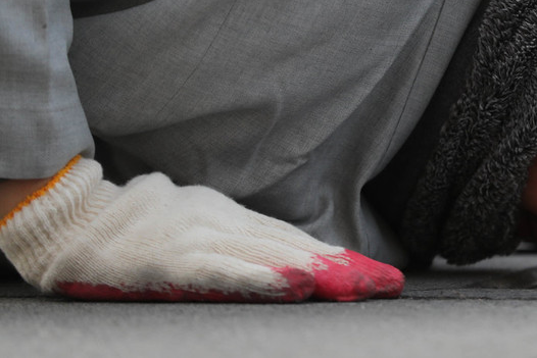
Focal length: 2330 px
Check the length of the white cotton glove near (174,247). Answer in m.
0.220 m
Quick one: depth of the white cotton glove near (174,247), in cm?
125.5 cm
